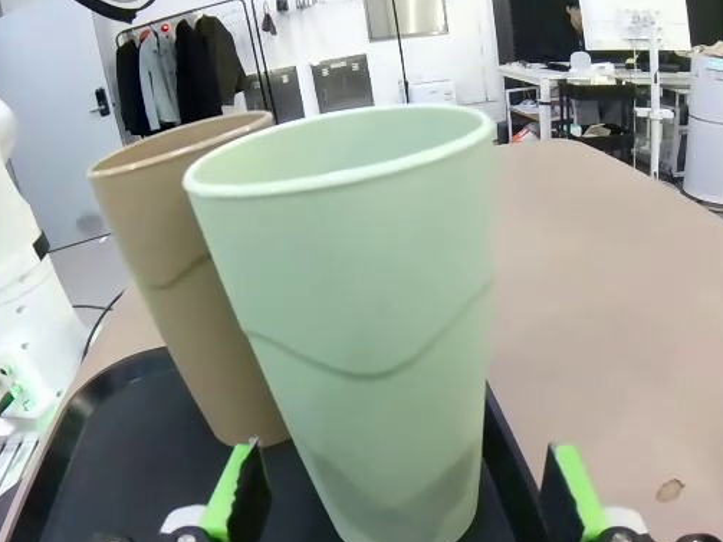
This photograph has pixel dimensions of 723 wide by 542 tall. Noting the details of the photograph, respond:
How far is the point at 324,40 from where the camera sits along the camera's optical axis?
3.664 m

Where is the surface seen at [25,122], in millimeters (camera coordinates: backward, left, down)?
(-3293, 2612, -1198)

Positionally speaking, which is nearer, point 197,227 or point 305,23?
point 197,227

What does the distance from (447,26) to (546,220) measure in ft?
12.499

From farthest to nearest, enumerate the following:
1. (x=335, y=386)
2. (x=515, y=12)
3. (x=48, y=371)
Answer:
(x=515, y=12) → (x=48, y=371) → (x=335, y=386)

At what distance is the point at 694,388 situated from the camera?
0.783ft

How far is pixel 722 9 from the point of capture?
12.284 ft

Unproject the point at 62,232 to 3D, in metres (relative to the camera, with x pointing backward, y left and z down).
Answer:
(-3.699, 2.432, -0.354)

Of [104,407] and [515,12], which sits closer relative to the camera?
[104,407]

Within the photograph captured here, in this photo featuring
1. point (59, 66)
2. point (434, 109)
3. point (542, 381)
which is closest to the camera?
point (434, 109)

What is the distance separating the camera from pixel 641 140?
2.812 meters

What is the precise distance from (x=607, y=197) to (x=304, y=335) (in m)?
0.468

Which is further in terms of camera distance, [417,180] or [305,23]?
[305,23]

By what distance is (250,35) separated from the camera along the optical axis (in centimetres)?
355.0

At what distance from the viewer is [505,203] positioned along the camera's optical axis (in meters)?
0.516

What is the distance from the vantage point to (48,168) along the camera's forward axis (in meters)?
3.469

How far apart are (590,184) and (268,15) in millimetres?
3612

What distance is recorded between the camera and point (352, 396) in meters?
0.135

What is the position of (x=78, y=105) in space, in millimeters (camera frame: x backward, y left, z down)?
(-3300, 2103, -1262)

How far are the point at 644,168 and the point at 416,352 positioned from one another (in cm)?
330.9

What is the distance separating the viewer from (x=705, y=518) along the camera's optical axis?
0.169 meters

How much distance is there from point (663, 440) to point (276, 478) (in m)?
0.195

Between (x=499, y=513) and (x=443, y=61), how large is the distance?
4089 mm
